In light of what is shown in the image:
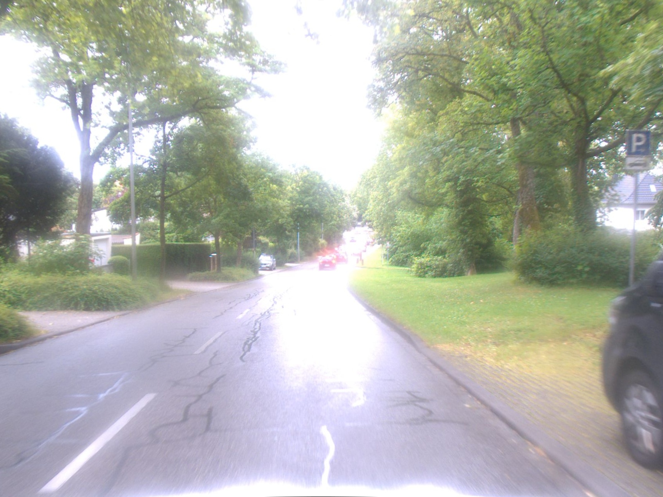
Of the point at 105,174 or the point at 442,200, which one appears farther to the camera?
the point at 442,200

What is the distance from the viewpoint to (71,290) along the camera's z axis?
19.6m

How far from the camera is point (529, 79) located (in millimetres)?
14065

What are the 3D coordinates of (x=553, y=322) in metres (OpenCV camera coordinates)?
(3.91, 1.23, 11.88)

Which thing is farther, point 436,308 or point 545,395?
point 436,308

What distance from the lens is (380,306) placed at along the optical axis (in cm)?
1832

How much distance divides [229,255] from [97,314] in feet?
122

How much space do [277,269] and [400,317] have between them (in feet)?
192

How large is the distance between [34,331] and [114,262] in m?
25.7

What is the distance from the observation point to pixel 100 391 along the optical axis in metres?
7.46

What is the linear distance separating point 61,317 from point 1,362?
7.38 m

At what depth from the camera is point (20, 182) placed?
87.9 feet

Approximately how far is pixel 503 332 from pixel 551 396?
4475 mm

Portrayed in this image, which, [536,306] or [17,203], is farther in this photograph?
[17,203]

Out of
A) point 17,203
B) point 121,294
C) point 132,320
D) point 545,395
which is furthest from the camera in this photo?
point 17,203

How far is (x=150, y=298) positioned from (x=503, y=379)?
15728 mm

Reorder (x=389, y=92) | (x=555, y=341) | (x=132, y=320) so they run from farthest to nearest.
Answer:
(x=389, y=92) → (x=132, y=320) → (x=555, y=341)

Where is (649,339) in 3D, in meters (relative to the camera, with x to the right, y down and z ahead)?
(2.27, 0.62, 4.82)

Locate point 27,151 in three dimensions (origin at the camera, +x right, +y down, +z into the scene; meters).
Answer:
(-11.70, -3.57, 25.49)

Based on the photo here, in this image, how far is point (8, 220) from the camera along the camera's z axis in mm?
28764

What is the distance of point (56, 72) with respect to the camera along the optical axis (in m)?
15.5

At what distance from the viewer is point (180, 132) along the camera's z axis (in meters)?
34.1

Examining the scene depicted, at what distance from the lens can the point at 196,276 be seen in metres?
45.3
